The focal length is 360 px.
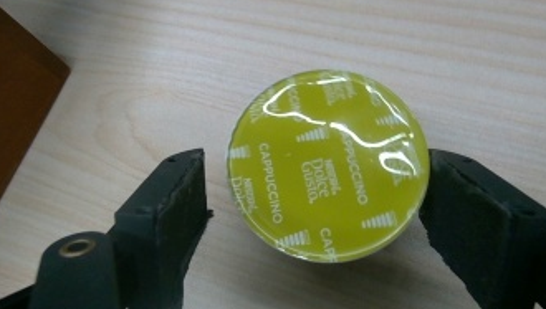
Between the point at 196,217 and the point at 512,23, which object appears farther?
the point at 512,23

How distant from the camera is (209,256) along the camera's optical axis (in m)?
0.125

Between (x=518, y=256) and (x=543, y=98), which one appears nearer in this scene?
(x=518, y=256)

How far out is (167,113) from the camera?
14.6cm

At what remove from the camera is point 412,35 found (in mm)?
143

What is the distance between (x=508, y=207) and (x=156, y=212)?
0.214 ft

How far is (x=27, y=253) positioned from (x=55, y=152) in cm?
3.9

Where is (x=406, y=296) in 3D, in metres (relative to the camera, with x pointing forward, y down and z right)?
(0.112, 0.045, 0.042)

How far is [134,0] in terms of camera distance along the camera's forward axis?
0.550ft

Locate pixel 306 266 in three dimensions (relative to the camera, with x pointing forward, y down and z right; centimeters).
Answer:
(11.9, 3.7, 1.1)

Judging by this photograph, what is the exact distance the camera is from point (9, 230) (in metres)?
0.137

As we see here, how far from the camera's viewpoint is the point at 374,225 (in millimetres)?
87

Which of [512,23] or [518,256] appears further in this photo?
[512,23]

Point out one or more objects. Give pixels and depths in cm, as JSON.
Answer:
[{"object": "yellow-green capsule", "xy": [326, 167], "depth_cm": 9.2}, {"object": "desk", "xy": [469, 35], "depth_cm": 14.0}]

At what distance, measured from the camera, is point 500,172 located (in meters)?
0.121

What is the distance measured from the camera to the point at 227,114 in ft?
0.466

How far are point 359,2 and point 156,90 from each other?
94mm

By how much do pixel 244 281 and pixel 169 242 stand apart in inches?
2.14
